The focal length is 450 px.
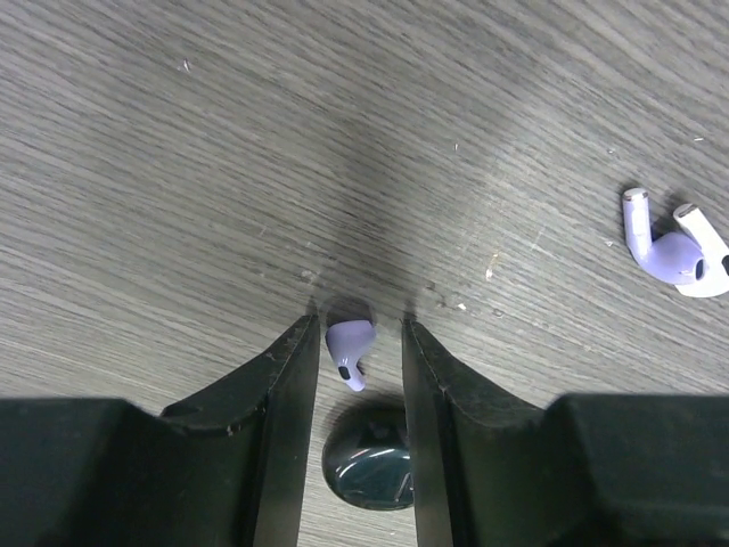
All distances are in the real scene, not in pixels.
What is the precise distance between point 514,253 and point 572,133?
3.7 cm

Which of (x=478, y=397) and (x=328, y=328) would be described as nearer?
(x=478, y=397)

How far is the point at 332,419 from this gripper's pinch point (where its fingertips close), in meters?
0.050

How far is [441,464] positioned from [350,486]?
0.106 metres

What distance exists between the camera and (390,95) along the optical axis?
0.363ft

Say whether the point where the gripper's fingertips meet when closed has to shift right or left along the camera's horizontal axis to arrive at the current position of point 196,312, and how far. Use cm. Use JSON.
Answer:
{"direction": "left", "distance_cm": 5.3}

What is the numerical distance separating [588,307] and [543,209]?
0.042 meters

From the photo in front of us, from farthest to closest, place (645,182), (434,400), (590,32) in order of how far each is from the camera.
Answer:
(645,182), (590,32), (434,400)

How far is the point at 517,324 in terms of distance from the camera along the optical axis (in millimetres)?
151

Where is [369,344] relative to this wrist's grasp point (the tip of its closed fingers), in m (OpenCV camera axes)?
(0.004, 0.006, -0.001)

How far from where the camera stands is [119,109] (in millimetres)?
112

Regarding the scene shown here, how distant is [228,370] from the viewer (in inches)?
6.36

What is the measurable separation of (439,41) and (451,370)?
0.076 metres

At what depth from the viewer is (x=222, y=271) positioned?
0.138 m

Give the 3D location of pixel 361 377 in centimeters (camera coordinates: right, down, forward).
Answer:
(-0.1, 3.5, 15.3)

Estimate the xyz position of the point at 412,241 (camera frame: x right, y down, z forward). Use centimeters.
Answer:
(1.4, -1.0, 13.3)

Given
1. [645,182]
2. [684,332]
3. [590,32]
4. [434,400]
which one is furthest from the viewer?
[684,332]

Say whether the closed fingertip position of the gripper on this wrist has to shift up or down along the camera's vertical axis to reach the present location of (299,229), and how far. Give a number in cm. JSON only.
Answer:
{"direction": "up", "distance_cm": 3.0}

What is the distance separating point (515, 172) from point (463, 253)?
0.028 metres

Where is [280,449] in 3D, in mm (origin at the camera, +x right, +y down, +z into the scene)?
(-15, 32, 82)

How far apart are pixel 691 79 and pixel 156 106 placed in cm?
13.3

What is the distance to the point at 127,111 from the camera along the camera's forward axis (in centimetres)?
11.2

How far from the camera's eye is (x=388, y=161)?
0.393 feet

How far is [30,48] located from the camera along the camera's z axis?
0.104 m

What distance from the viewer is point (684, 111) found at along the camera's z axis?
113 mm

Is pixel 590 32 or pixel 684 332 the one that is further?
pixel 684 332
